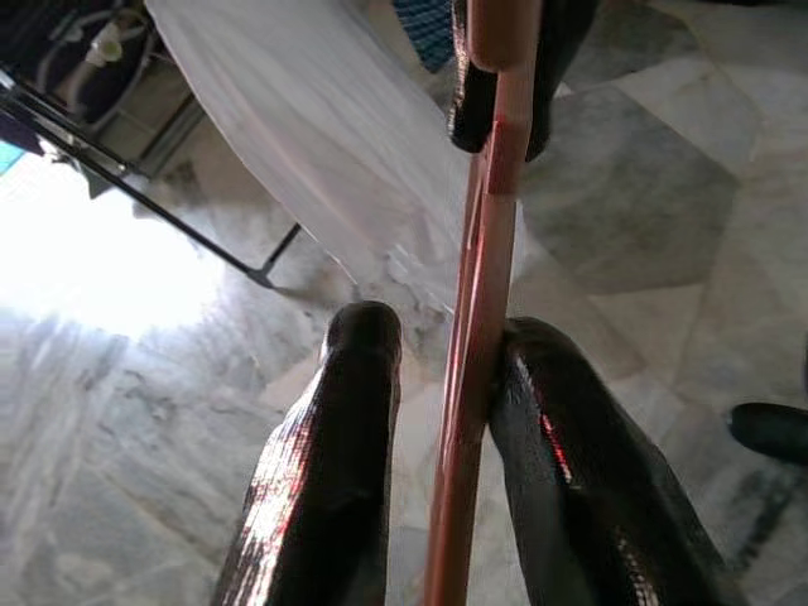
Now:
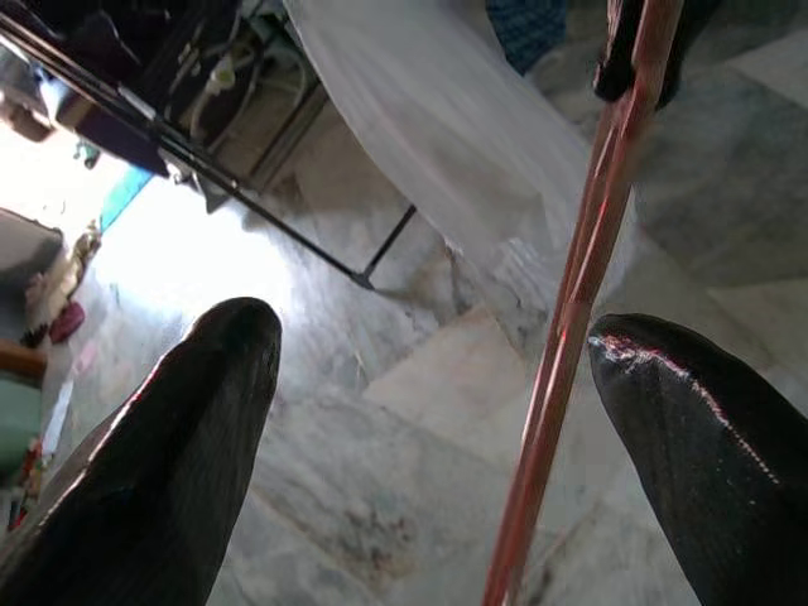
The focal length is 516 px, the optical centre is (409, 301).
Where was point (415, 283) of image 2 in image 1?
[316, 282]
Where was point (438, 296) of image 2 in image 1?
[338, 295]
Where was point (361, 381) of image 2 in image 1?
[257, 384]
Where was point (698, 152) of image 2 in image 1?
[586, 164]
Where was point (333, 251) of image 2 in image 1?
[230, 246]
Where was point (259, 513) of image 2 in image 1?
[144, 526]
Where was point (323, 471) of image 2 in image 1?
[215, 478]
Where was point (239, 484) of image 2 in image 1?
on the gripper
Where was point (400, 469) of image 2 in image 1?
hidden
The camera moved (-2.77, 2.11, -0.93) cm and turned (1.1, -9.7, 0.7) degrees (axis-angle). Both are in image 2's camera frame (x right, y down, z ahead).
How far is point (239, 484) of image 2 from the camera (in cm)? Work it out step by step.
Same point in image 1: it moves with the camera, so can't triangulate
Estimated depth ≈ 8.3 cm
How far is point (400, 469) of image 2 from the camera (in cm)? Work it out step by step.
Same point in image 1: hidden, so can't triangulate
Estimated depth ≈ 98.0 cm
